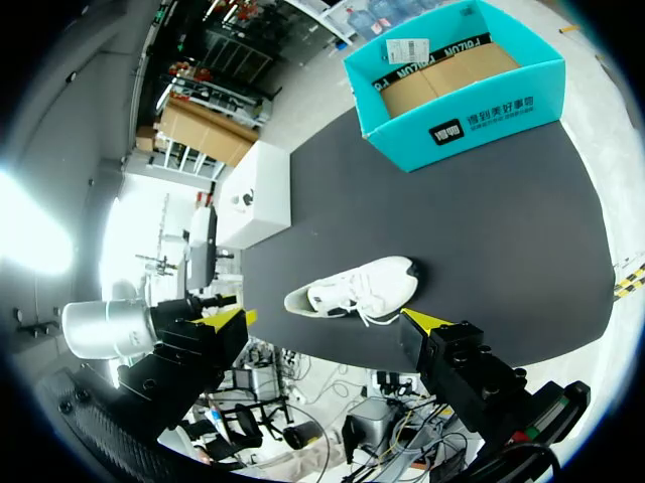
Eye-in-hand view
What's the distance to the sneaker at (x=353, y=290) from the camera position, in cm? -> 37.5 cm, roughly.
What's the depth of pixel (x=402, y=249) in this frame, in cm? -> I'd say 40.6 cm.
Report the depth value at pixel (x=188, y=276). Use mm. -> Close to 2108 mm.
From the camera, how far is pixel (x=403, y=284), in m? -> That's 0.333 m.
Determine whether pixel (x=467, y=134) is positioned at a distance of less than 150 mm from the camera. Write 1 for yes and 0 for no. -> 0
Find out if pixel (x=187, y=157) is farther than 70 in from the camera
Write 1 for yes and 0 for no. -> 1
